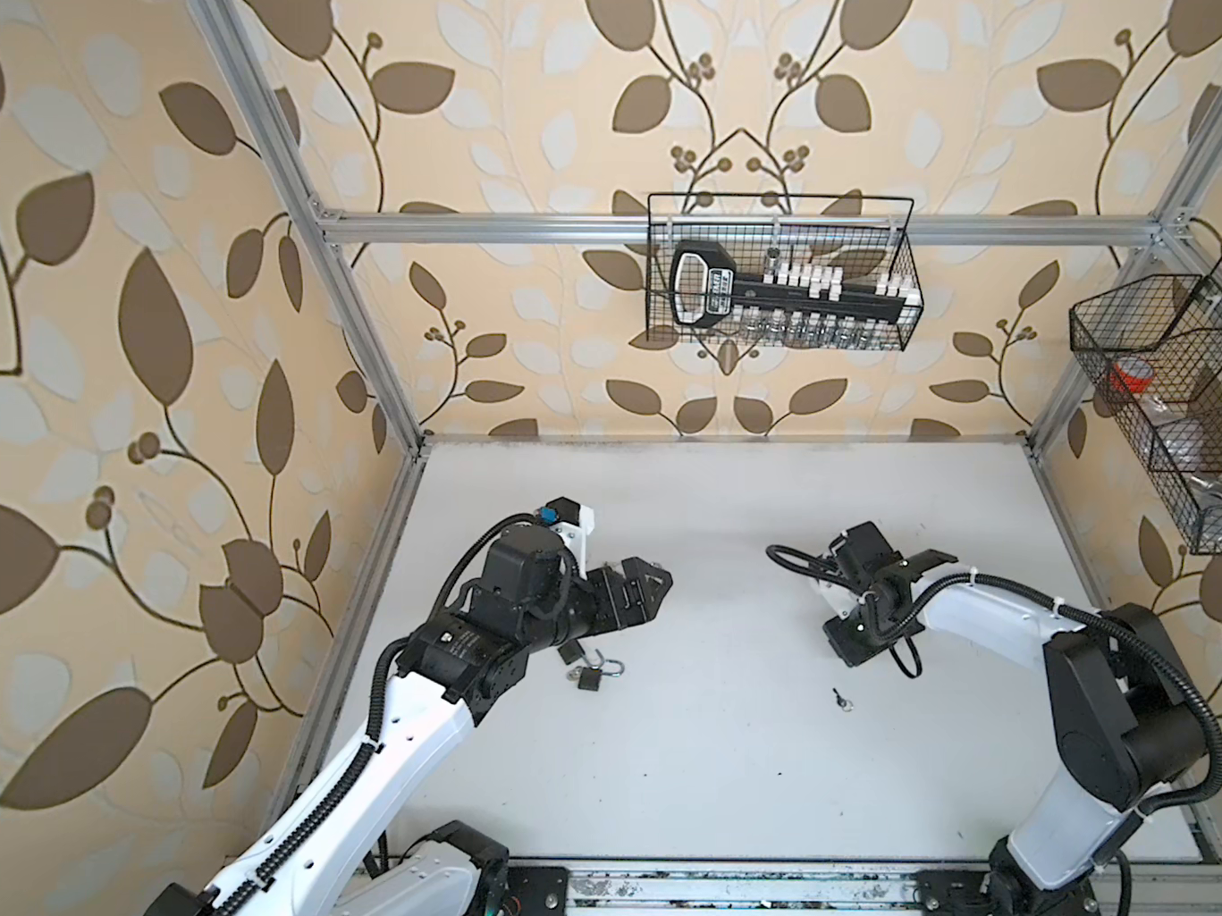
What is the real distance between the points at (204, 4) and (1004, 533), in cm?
127.1
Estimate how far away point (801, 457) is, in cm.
120.8
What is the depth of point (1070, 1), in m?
0.750
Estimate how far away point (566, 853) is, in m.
0.794
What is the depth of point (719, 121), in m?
0.844
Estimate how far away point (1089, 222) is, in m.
0.932
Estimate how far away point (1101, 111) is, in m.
0.837
